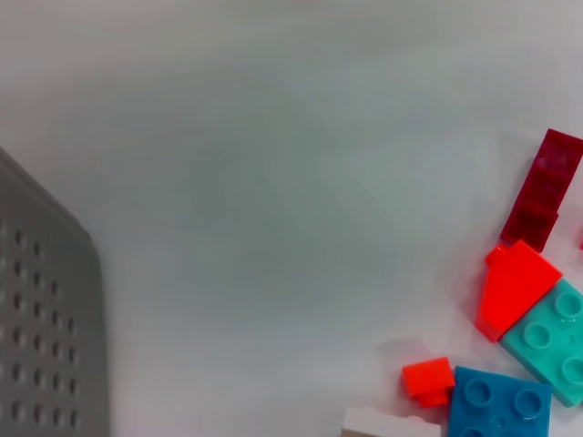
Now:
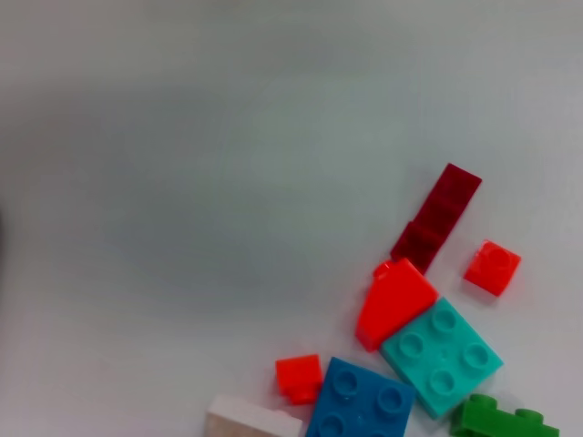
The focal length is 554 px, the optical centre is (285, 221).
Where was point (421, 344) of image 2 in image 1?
[547, 334]
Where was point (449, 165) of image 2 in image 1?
[550, 131]
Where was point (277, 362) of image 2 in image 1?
[403, 369]
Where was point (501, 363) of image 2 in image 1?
out of view
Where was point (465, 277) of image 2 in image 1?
[581, 247]
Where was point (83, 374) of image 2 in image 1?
[207, 398]
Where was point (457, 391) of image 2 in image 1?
out of view
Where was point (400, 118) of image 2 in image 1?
[483, 82]
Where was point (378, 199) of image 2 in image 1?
[474, 176]
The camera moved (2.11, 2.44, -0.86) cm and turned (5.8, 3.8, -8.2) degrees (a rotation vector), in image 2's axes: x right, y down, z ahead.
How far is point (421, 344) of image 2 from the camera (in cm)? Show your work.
In image 1: (547, 334)
Lens distortion: small
Corrected for the turn = (547, 334) rotated by (-5.8, -3.8, 8.2) degrees = (488, 424)
Shift in y = 424 - 344 = 80 px
Pixels from centre = 424 - 221 = 203 px
Depth = (focal length · move down - pixels from centre · move ahead) / shift = (554 · 2.44 - 203 · (-0.86)) / 80 = (1351.76 - (-174.58)) / 80 = 1526.34 / 80 = 19.1 cm
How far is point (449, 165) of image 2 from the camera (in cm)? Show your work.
In image 1: (550, 131)
Lens distortion: small
Corrected for the turn = (550, 131) rotated by (-5.8, -3.8, 8.2) degrees = (510, 224)
Shift in x = 510 - 449 = 61 px
Pixels from centre = 510 - 285 = 225 px
Depth = (focal length · move right - pixels from centre · move ahead) / shift = (554 · 2.11 - 225 · (-0.86)) / 61 = (1168.94 - (-193.5)) / 61 = 1362.44 / 61 = 22.3 cm
